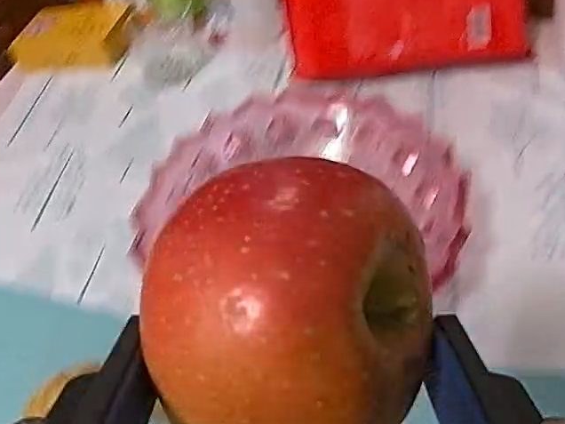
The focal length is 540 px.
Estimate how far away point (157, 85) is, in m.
0.678
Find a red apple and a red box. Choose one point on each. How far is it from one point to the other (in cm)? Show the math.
Red apple: at (288, 310), depth ≈ 8.3 cm
Red box: at (386, 5), depth ≈ 56.4 cm
Difference in the image plane ≈ 23.6 cm
Depth difference = 56.4 - 8.3 = 48.1 cm
Straight-line distance = sqrt(difference in the image plane^2 + depth difference^2) = sqrt(23.6^2 + 48.1^2) = 53.6 cm
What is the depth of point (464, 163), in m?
0.527
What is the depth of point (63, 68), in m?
0.740
